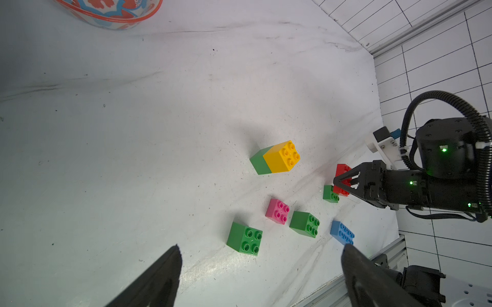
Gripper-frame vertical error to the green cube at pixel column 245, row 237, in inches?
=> The gripper's vertical error to the green cube at pixel column 245, row 237, expressed in its own frame, is 4.3 in down.
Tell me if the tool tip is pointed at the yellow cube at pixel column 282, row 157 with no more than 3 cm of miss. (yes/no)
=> no
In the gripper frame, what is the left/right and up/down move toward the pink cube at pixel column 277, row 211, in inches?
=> To center the pink cube at pixel column 277, row 211 on the tool axis, the gripper moves 1.5 in to the right and 4.9 in down.
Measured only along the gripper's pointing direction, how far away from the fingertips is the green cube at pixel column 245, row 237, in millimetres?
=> Around 98 mm forward.
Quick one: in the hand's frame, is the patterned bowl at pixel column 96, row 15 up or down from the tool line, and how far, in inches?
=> Move the gripper 4.9 in up.
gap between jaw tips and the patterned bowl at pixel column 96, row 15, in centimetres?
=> 24.5 cm in a straight line.
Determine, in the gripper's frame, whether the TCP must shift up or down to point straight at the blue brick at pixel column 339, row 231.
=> To aim directly at the blue brick at pixel column 339, row 231, the end effector must shift, in its own frame, down.
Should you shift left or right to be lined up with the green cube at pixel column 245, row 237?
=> The answer is left.
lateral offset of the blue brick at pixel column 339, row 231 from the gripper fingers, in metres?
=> 0.190 m to the right, more or less.
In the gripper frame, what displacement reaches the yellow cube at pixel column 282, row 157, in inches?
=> The gripper should go 1.6 in to the right, 0.9 in down and 5.9 in forward.
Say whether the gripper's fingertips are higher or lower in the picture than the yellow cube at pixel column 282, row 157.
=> The gripper's fingertips are lower in the picture.
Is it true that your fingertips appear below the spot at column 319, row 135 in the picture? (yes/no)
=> Yes.
